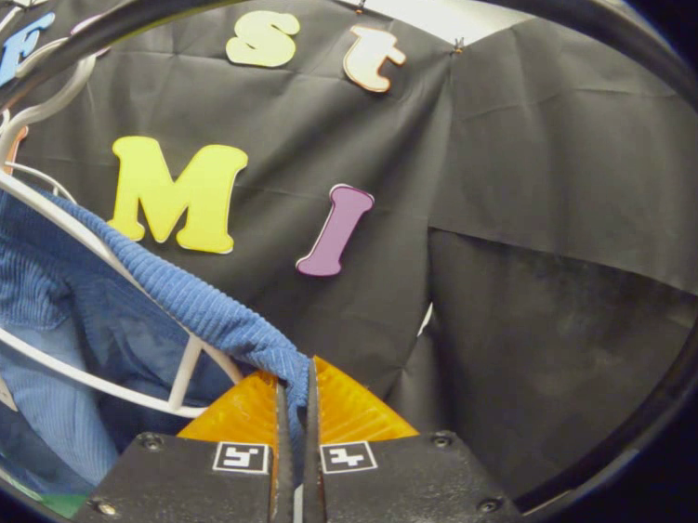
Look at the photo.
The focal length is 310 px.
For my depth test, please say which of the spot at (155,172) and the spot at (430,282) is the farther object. The spot at (430,282)
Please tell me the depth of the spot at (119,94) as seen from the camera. Roughly 49.0 cm
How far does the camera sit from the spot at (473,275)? Roughly 70.9 cm
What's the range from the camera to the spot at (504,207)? Roughly 63.9 cm
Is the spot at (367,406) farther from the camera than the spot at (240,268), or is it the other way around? The spot at (240,268)
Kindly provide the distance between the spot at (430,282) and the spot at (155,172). Roughly 81.5 cm
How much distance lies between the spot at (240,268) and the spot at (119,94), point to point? Roughly 61.9 cm
